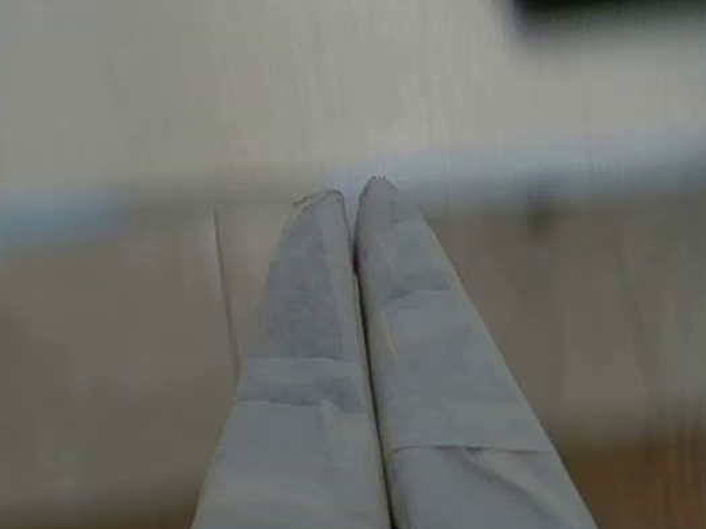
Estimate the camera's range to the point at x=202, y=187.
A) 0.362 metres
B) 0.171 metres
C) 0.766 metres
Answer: A
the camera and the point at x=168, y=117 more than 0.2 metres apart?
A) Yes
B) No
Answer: A
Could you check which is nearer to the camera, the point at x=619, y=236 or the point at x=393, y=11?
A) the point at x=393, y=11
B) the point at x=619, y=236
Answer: A
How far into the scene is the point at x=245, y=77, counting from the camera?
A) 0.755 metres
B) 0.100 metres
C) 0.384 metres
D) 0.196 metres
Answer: C
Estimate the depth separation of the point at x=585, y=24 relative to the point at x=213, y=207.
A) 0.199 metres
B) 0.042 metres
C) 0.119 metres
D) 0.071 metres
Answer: D
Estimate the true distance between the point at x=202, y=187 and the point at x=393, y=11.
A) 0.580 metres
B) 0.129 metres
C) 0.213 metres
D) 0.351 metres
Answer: B
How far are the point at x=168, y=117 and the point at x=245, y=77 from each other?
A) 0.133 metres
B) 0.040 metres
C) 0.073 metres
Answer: B
